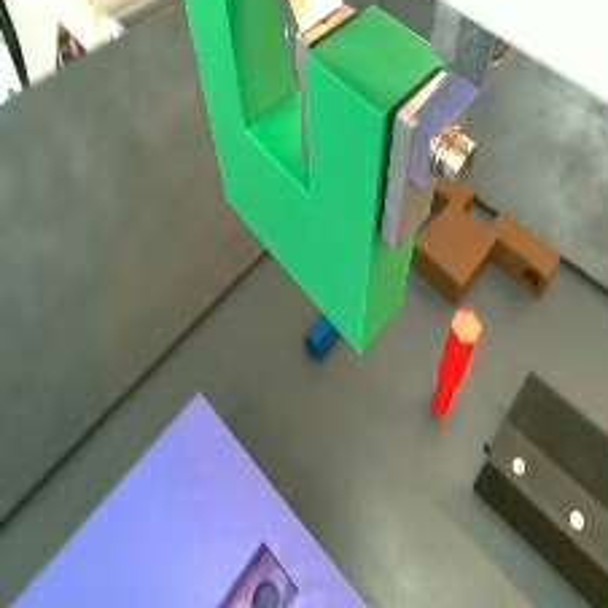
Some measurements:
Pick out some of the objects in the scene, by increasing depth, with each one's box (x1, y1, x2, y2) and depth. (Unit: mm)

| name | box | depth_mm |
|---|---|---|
| purple block | [409, 73, 482, 186] | 115 |
| purple block | [13, 395, 366, 608] | 286 |
| red peg | [433, 309, 482, 417] | 309 |
| brown block | [412, 180, 560, 304] | 440 |

